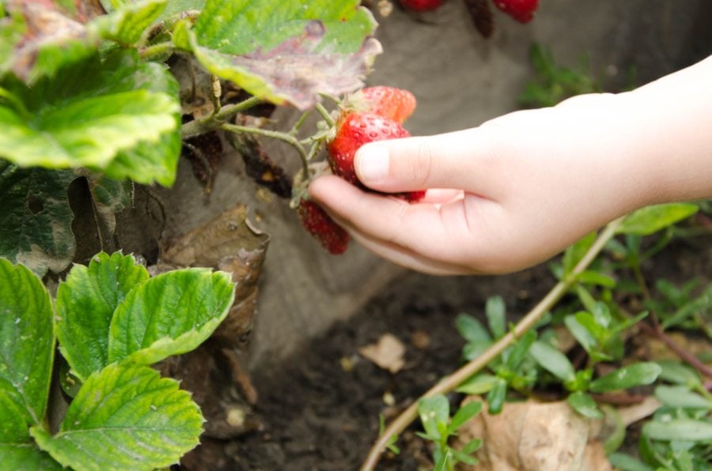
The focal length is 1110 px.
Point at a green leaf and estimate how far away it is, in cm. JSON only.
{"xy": [92, 307], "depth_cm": 29.8}
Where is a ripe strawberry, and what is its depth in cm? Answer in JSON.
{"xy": [357, 138], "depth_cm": 33.1}
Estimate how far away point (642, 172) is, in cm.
33.7
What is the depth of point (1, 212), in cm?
30.2
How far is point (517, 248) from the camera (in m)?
0.342
